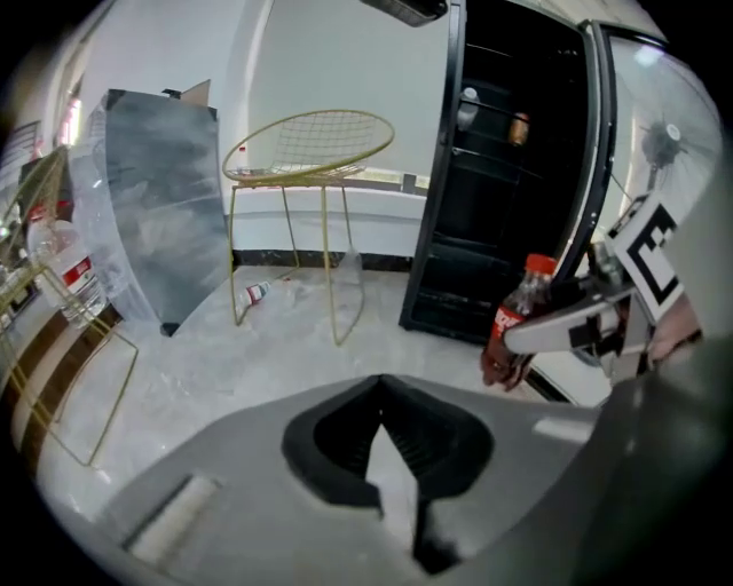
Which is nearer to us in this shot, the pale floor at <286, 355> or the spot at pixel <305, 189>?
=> the pale floor at <286, 355>
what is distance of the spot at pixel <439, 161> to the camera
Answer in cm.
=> 29.6 cm
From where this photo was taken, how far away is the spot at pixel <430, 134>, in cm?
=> 65.3 cm
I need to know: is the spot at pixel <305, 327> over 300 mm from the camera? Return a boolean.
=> true
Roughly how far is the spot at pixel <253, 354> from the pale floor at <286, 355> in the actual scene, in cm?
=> 10.1 cm
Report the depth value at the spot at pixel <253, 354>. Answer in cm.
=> 42.1 cm
